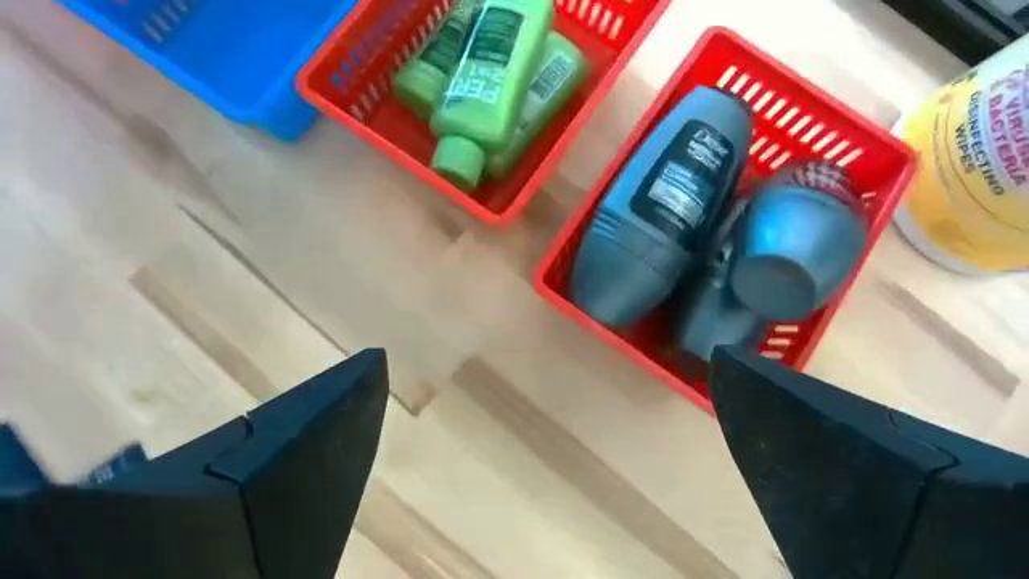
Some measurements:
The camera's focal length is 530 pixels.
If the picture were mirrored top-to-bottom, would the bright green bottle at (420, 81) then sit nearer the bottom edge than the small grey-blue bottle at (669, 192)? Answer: Yes.
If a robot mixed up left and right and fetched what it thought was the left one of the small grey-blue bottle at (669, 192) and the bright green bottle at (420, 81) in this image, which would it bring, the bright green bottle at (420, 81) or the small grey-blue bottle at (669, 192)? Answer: The small grey-blue bottle.
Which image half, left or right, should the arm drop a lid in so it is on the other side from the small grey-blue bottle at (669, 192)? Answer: Left.
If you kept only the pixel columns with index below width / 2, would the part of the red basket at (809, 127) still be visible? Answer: No.
